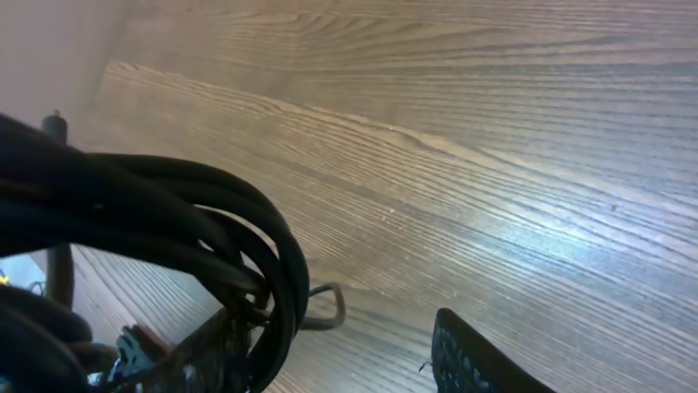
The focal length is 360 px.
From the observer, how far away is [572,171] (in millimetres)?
288

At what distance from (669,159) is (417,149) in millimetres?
195

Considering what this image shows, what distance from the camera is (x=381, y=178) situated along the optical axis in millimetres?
370

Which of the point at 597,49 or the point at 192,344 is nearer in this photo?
the point at 192,344

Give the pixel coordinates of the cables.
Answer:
(218, 207)

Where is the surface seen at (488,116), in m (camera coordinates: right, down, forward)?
(0.133, -0.073, 0.331)

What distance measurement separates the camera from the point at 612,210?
270 millimetres

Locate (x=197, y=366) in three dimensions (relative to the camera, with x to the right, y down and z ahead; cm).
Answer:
(-2.7, 3.1, 6.3)

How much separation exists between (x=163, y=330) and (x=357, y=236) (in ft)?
1.038

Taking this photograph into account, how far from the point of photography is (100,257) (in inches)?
23.12

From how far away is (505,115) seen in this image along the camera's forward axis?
323 millimetres

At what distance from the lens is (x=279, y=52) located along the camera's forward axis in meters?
0.484

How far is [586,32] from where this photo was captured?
1.004 ft

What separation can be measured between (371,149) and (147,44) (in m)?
0.542

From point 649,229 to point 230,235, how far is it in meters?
0.303

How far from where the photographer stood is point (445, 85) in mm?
358

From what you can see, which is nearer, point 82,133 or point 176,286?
point 176,286
